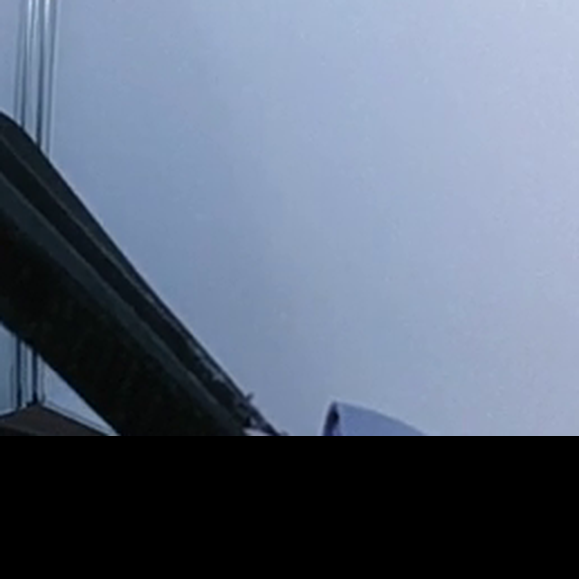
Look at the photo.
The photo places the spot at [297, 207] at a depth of 69 cm.
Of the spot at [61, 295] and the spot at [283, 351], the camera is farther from the spot at [283, 351].
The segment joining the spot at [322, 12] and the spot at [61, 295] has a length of 62 cm.
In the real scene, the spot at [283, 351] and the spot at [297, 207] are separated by 14 cm, point to point.
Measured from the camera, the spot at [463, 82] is 60 cm away.
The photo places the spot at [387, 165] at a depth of 64 cm.
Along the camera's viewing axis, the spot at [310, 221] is 69 cm out.
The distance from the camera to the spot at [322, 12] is 67 cm.
